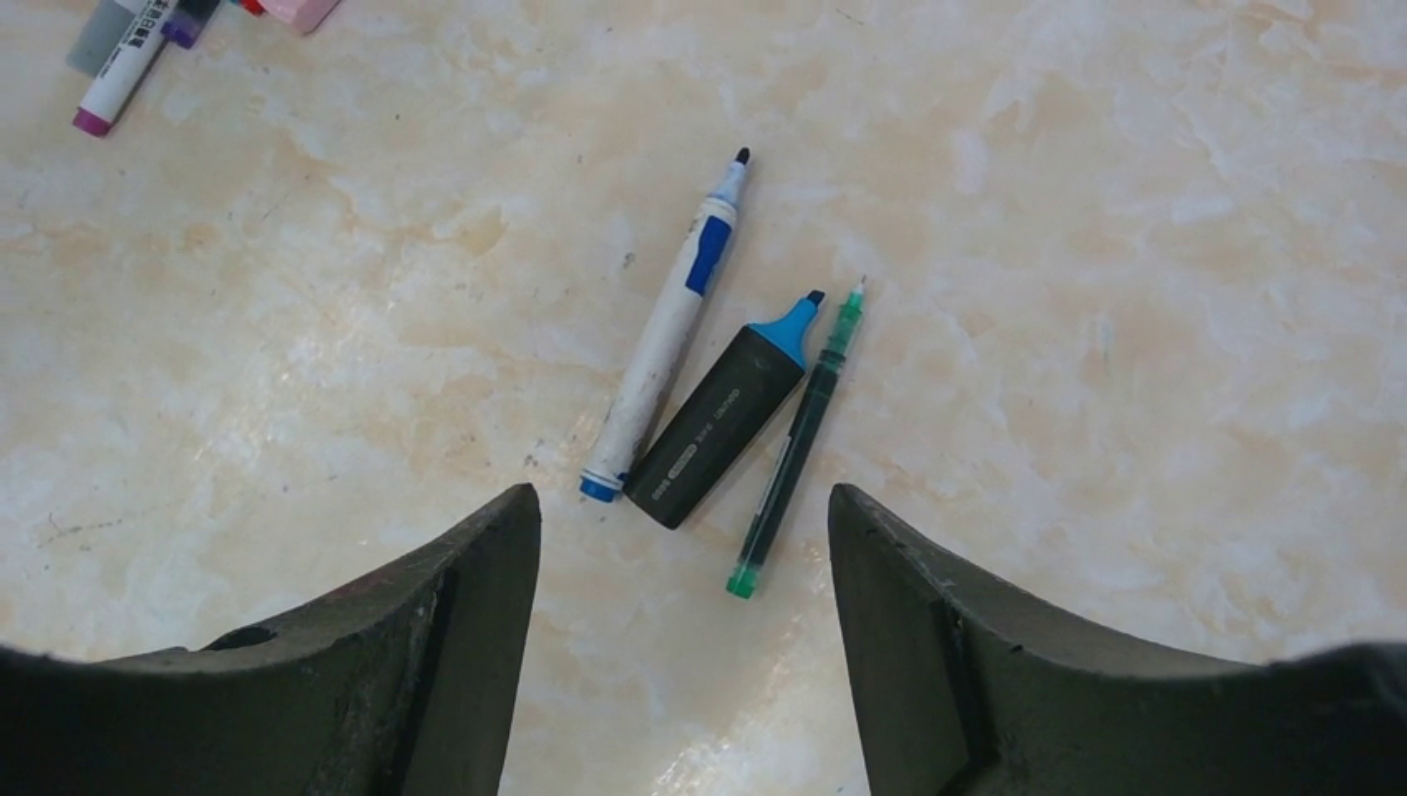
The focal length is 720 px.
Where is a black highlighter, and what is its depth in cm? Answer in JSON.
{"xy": [745, 388], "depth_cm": 25.0}
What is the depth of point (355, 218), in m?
0.28
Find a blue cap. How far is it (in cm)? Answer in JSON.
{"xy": [603, 493], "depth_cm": 25.1}
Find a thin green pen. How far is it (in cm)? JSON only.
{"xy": [823, 380], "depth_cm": 25.6}
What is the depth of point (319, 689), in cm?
6.0
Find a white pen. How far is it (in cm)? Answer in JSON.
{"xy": [623, 440], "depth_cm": 25.0}
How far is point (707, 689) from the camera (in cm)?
25.5
